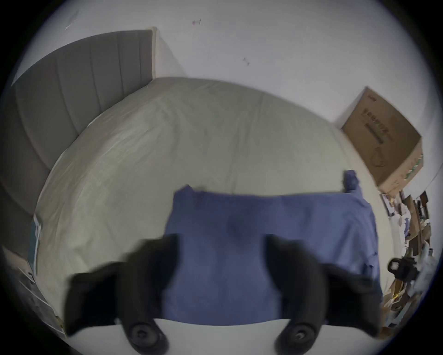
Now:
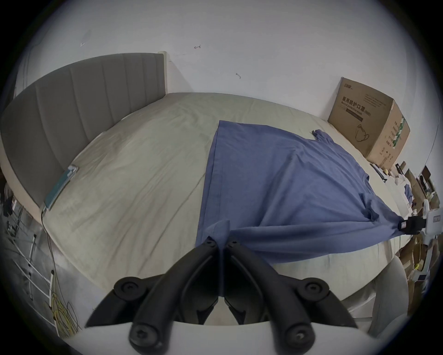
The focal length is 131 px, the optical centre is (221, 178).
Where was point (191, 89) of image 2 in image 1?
[185, 73]
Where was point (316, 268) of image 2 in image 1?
out of view
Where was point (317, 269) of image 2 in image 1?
out of view
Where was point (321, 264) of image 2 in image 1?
out of view
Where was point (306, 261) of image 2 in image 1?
out of view
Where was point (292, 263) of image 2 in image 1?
out of view
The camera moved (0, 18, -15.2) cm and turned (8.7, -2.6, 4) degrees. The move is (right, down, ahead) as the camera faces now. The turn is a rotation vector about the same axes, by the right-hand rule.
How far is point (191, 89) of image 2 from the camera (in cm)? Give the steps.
Match in image 1: (185, 73)
Lens distortion: too large to triangulate
Depth ≈ 89.5 cm
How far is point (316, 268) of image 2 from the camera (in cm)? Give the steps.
Match in image 1: out of view, so can't triangulate
Depth ≈ 13.1 cm
